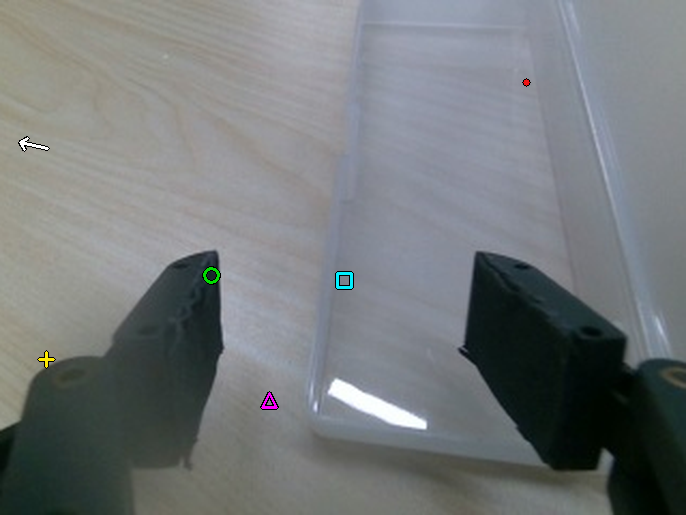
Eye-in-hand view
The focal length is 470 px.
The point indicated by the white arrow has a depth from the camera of 6.3 inches.
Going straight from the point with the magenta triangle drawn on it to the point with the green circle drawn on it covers 1.7 inches.
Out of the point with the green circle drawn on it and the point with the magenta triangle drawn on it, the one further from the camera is the point with the magenta triangle drawn on it.
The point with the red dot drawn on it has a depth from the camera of 7.2 inches.
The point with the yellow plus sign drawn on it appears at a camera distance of 4.7 inches.
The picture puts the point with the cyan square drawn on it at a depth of 5.3 inches.
